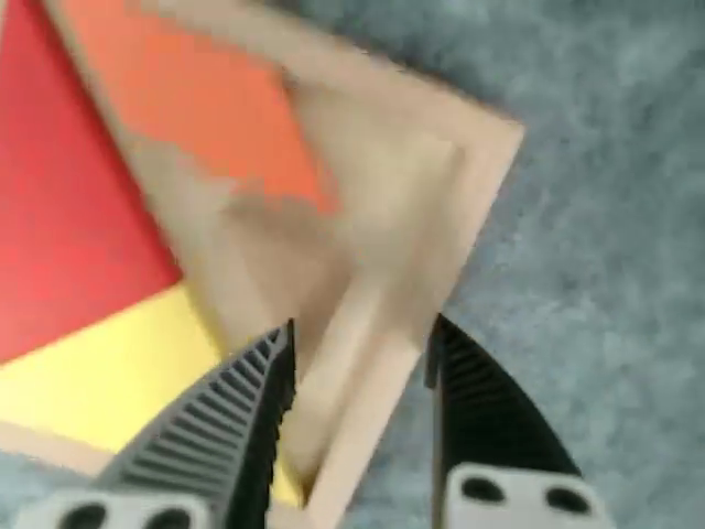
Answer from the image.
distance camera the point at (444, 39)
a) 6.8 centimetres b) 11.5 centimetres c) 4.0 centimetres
b
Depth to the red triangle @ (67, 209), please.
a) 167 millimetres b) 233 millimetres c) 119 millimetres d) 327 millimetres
c
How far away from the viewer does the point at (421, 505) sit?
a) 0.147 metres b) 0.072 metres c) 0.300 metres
a
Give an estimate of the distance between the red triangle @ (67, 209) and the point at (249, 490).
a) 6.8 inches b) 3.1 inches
b
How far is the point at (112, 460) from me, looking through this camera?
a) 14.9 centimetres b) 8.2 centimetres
b
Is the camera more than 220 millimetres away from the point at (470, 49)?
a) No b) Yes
a
